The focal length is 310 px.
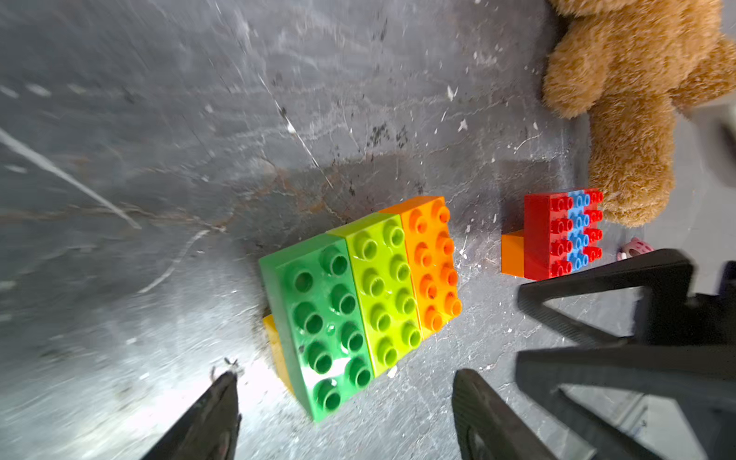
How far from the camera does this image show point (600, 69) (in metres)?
0.28

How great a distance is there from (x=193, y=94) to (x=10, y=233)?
7.5cm

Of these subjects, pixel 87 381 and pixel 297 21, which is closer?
pixel 87 381

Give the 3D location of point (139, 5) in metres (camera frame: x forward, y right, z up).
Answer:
(0.109, -0.087, 0.079)

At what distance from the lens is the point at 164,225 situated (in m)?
0.12

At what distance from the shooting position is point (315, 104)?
15.9 centimetres

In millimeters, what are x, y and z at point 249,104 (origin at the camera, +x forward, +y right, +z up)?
(138, -54, 54)

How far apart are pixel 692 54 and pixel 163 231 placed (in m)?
0.44

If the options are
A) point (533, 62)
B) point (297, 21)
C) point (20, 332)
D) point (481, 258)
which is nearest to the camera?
point (20, 332)

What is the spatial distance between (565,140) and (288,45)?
32.0 centimetres

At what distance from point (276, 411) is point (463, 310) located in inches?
6.08

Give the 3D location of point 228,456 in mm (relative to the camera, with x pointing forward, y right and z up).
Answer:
(91, -41, -62)

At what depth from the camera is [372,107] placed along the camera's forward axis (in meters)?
0.18

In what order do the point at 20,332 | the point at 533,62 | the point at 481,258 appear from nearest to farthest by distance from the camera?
the point at 20,332 → the point at 481,258 → the point at 533,62

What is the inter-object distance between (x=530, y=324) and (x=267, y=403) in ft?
0.87

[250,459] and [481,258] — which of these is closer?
[250,459]

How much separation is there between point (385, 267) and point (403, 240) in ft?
0.05

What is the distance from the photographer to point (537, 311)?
0.19 meters

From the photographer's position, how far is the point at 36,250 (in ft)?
0.32

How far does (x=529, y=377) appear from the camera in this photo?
0.435 feet

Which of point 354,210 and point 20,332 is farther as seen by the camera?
point 354,210

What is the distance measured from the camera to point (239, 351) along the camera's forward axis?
5.67 inches

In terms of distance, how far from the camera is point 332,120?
0.17m
